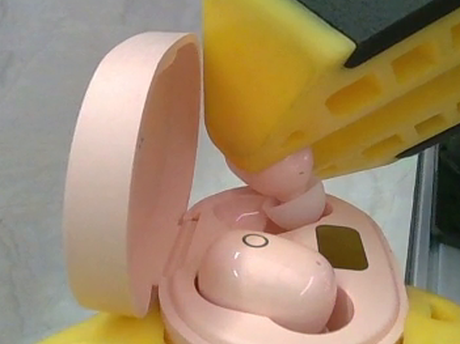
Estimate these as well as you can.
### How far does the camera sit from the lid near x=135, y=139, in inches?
Its depth is about 2.3 inches.

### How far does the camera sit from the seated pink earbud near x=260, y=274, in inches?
Its depth is about 2.8 inches.

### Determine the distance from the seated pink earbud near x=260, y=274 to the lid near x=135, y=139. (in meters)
roughly 0.028 meters

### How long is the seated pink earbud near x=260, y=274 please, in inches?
Best guess, 0.8 inches.

